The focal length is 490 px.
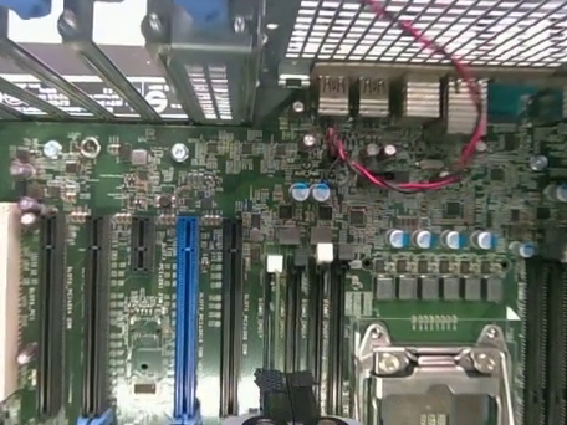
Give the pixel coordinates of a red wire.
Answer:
(433, 185)

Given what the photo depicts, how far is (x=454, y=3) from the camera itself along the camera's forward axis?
0.455 ft

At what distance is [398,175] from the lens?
23.4cm

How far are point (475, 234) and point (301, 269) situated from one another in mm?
87

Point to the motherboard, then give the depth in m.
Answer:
(239, 149), 0.229 m

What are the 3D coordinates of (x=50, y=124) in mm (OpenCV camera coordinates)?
(-109, -41, 222)

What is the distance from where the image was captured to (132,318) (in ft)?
0.74

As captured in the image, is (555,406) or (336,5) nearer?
(336,5)

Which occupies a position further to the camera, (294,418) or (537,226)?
(537,226)

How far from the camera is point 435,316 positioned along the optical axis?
0.24 m

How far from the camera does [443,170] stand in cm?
23.6

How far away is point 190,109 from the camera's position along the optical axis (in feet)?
0.64

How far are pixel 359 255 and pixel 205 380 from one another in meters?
0.09

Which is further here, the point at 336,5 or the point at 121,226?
the point at 121,226

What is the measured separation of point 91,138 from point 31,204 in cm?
4.0

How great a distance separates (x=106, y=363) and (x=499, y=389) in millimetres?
184

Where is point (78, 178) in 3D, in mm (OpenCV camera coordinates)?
(-95, -16, 222)

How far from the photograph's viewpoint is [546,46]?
17.7cm

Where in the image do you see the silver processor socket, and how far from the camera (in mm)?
(435,380), 229 mm

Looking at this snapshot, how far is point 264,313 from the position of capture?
22.9 cm
